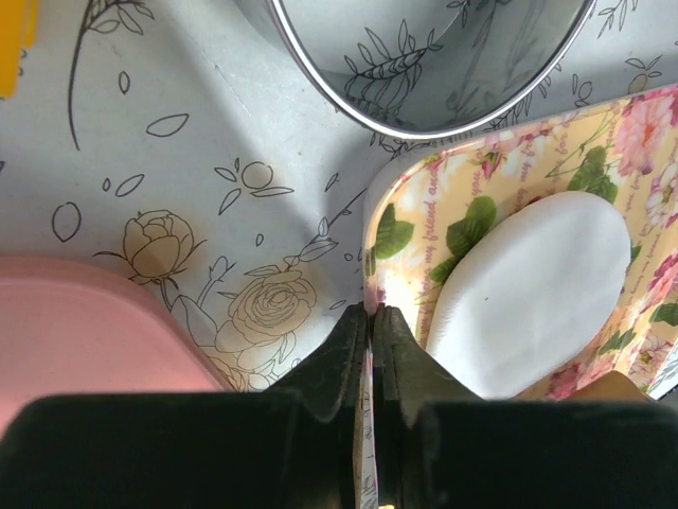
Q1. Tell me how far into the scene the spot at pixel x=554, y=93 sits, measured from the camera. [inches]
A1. 5.4 in

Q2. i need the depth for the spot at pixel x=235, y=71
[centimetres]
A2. 10.0 cm

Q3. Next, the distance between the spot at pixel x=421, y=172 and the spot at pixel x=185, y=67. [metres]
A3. 0.066 m

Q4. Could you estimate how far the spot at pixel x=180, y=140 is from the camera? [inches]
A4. 4.1 in

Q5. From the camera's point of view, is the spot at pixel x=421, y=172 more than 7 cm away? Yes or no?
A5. yes

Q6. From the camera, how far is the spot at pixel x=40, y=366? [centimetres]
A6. 11.5 cm

